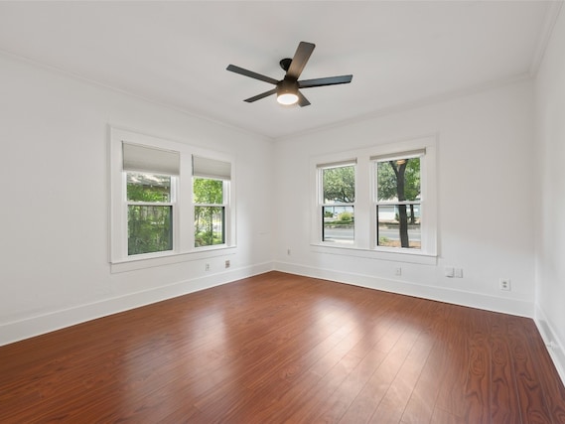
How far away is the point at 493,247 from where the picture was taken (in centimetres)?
343

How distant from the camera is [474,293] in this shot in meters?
3.52

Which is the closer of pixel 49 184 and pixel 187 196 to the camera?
pixel 49 184

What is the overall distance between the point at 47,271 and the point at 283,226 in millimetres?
3715

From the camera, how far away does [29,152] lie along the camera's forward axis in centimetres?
259

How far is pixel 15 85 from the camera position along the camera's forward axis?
2520mm

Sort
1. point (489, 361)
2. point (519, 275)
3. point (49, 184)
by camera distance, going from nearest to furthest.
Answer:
point (489, 361), point (49, 184), point (519, 275)

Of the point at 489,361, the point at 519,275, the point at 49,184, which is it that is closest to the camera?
the point at 489,361

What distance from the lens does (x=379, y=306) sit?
354 centimetres

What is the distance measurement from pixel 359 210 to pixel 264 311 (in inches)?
88.5

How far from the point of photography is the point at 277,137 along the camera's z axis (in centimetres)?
552

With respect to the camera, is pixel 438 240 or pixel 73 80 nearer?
pixel 73 80

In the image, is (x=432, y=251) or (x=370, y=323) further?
(x=432, y=251)

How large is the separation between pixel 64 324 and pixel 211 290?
1826 millimetres

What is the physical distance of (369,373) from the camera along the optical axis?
209 cm

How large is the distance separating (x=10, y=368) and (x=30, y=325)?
63 cm

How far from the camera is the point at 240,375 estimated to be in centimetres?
203

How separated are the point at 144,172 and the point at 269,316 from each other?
7.99ft

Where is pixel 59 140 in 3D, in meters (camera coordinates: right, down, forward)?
(-2.37, -0.76, 2.78)

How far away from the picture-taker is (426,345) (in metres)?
2.54

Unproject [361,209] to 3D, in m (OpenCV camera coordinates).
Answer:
(1.27, -0.05, 4.47)

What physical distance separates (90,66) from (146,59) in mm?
635

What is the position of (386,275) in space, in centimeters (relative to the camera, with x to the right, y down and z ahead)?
(156, 96, 421)
